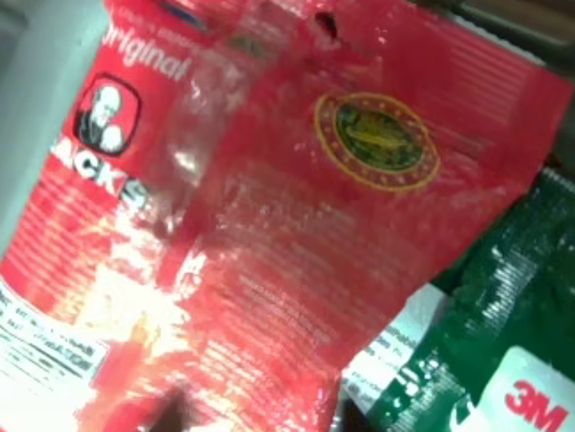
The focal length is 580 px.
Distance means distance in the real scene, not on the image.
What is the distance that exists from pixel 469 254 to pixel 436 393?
36mm

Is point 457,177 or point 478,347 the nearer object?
point 457,177

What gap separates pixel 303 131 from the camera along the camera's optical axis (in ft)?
0.397

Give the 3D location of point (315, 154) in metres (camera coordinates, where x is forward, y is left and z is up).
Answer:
(0.120, -0.006, 0.013)

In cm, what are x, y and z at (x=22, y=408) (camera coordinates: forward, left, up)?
(13.5, 6.4, -4.6)

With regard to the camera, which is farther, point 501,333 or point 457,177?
point 501,333

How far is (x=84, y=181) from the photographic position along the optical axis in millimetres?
132

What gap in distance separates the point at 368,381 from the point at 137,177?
0.250 ft

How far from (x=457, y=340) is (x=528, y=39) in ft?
0.242

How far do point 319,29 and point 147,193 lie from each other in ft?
0.177

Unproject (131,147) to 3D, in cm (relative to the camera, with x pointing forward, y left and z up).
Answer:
(13.0, 3.6, 1.6)

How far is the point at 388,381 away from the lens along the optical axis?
14.6cm

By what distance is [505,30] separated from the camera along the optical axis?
0.136 m

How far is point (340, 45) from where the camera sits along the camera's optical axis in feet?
0.432

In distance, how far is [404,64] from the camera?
132 mm

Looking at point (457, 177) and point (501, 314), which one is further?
point (501, 314)

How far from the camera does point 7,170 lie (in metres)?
0.147

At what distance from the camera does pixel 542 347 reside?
0.478 feet

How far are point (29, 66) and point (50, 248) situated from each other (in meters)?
0.048

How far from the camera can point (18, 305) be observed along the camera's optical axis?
13.5 cm

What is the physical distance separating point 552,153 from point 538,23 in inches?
1.30
